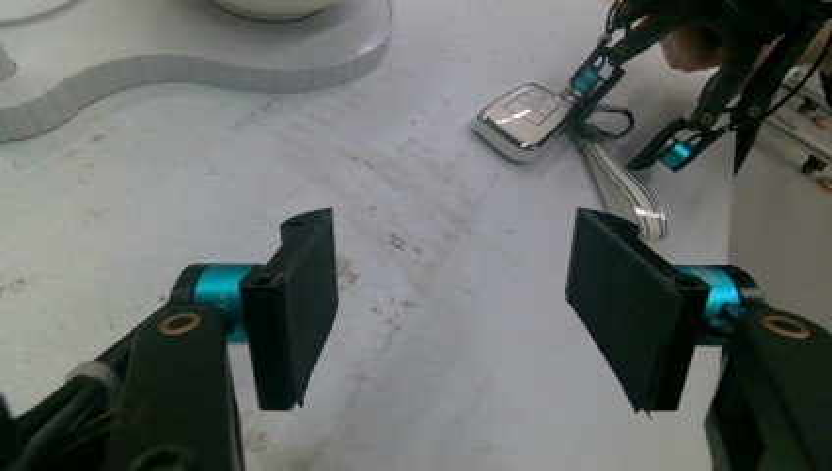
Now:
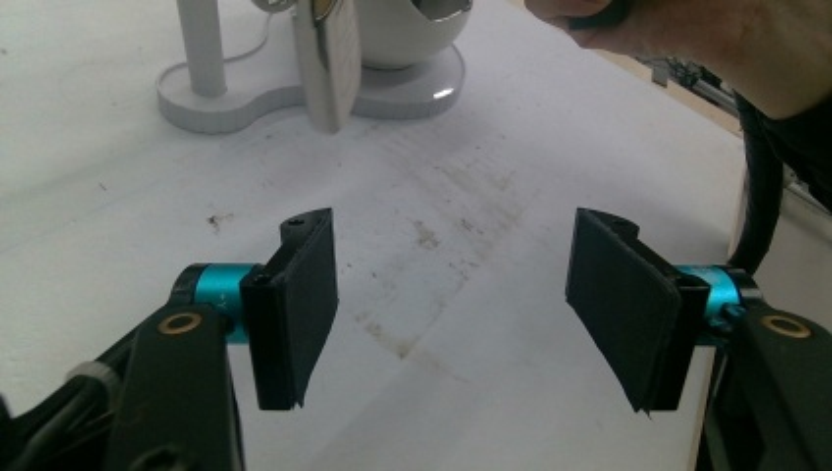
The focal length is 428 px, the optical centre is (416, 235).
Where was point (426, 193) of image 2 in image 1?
[341, 200]
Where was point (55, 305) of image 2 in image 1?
out of view
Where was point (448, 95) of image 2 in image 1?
[373, 49]
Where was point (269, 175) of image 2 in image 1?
[96, 202]
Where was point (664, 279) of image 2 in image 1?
on the gripper
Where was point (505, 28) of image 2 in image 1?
out of view
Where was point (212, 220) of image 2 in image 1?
out of view
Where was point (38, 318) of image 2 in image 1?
out of view
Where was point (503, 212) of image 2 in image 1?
[449, 215]
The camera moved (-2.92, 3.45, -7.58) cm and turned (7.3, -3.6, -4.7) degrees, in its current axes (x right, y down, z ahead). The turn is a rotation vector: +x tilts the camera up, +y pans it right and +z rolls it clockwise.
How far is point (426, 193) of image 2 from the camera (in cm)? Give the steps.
Same point in image 1: (341, 200)
Lens distortion: small
Without the rotation = (341, 200) rotated by (-7.3, 3.6, 4.7) degrees = (369, 250)
Shift in x = 369 − 426 = -57 px
Pixels from centre = 369 − 416 = -47 px
Depth = (focal length × move right − pixels from centre × move ahead) ÷ shift = (428 × (-2.92) − (-47) × (-7.58)) ÷ (-57) = (-1249.76 − 356.26) ÷ (-57) = -1606.02 ÷ (-57) = 28.2 cm
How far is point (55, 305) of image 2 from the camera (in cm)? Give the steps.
Same point in image 1: out of view, so can't triangulate
Depth ≈ 17.6 cm
